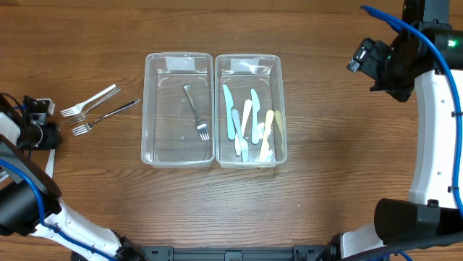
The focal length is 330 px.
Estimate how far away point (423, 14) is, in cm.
49.5
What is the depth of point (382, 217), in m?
0.50
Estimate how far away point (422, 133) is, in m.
0.46
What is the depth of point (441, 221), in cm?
46.8
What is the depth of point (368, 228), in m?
0.59
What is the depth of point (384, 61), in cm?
58.7
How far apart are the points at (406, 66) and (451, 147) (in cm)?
15.6
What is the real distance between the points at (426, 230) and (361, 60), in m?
0.34
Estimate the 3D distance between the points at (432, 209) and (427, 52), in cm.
20.8
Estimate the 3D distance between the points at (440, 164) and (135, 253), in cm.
60.1
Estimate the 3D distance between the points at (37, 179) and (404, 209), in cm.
51.8
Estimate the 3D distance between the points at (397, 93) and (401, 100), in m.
0.03
